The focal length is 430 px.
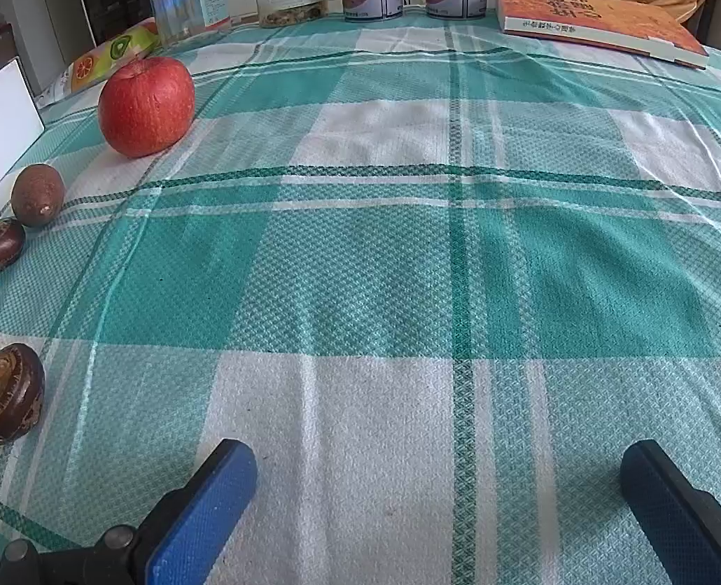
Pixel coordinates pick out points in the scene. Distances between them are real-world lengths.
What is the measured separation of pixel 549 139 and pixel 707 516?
188 millimetres

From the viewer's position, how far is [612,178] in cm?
17.2

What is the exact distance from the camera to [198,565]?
74mm

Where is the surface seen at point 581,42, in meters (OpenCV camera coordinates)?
(0.182, -0.227, 0.297)

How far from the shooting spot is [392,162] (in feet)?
0.637

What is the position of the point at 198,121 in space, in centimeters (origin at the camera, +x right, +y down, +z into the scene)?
(-11.4, -11.6, 26.4)

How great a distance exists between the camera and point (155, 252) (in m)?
0.179

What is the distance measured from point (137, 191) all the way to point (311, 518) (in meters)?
0.197

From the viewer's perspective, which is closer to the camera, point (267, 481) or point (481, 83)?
point (267, 481)

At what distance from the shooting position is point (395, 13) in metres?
0.381

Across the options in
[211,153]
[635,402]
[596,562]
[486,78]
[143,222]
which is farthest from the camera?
[486,78]

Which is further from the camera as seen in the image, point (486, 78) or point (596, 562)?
point (486, 78)

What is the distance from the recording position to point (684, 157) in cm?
17.9

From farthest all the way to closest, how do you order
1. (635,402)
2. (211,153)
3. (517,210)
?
(211,153), (517,210), (635,402)

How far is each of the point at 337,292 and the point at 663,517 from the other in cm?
12.0

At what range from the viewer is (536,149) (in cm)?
19.0

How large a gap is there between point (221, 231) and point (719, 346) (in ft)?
0.662

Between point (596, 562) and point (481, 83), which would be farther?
point (481, 83)

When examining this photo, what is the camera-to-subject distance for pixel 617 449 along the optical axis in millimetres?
98

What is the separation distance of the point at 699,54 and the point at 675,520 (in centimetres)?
41.6

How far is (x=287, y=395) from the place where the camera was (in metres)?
0.125

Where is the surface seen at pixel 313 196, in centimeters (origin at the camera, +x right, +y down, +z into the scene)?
(-2.1, -4.2, 18.6)

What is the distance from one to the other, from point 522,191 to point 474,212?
25mm
